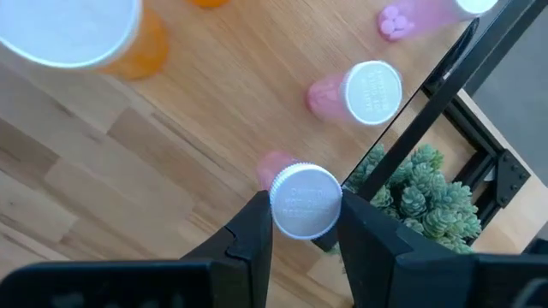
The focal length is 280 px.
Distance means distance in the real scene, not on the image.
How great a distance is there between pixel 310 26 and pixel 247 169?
9.5 centimetres

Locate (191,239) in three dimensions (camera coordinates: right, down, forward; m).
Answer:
(-0.102, 0.099, 0.320)

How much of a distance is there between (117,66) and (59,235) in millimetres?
279

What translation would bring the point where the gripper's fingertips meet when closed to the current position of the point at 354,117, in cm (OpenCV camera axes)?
(2.1, -3.4, 0.8)

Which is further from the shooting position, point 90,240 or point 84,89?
point 90,240

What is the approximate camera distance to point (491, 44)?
15.8 centimetres

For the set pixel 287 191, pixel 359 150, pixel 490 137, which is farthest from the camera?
pixel 490 137

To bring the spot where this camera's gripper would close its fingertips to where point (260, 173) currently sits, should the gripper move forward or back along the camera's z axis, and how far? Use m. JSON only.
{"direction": "forward", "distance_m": 0.052}

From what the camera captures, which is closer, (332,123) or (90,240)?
(332,123)

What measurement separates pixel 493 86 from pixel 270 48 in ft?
5.335

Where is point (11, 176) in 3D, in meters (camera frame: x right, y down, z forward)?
(-0.265, 0.023, 0.271)

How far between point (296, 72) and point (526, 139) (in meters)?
1.824

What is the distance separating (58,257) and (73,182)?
8.3 centimetres

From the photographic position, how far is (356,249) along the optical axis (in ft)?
0.260

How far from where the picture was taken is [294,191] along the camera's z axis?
3.79 inches

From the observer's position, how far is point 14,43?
0.268 feet

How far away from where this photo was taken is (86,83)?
0.892 ft

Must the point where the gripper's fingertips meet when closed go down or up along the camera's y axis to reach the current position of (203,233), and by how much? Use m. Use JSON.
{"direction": "down", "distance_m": 0.075}

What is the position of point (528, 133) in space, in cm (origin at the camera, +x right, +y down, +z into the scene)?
(131.8, -11.0, 145.2)

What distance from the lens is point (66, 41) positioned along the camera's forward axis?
3.33 inches

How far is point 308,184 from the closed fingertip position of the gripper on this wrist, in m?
0.015

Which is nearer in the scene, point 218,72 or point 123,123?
point 218,72

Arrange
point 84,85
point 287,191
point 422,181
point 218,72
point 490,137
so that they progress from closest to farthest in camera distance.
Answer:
point 287,191 < point 218,72 < point 422,181 < point 84,85 < point 490,137

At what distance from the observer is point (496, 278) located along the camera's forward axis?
36 mm

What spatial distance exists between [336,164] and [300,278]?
0.234 m

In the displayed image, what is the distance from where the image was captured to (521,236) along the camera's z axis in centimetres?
43.3

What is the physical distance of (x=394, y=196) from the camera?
0.809 feet
